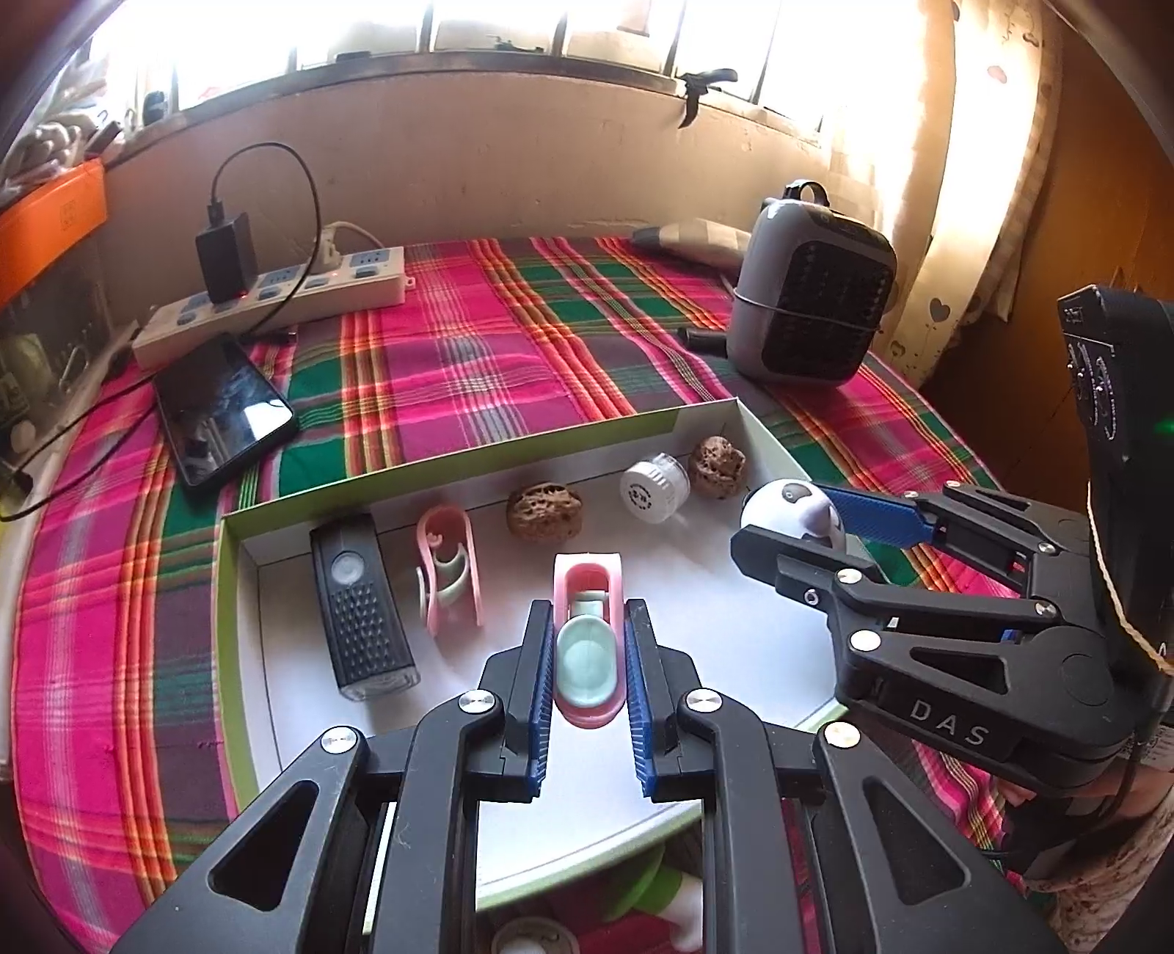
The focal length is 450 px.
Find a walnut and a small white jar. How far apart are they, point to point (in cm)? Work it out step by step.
Walnut: pixel (545, 511), depth ~ 16.8 cm
Small white jar: pixel (654, 485), depth ~ 18.3 cm
Gap across the image ~ 4.4 cm
Depth gap = 18.3 - 16.8 = 1.5 cm
Total distance = sqrt(gap across the image**2 + depth gap**2) = sqrt(4.4**2 + 1.5**2) = 4.6 cm
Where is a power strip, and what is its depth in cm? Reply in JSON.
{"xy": [348, 290], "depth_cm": 27.7}
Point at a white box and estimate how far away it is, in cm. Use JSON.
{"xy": [470, 459], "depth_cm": 17.0}
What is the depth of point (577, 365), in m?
0.28
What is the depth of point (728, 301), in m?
0.39
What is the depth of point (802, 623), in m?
0.18
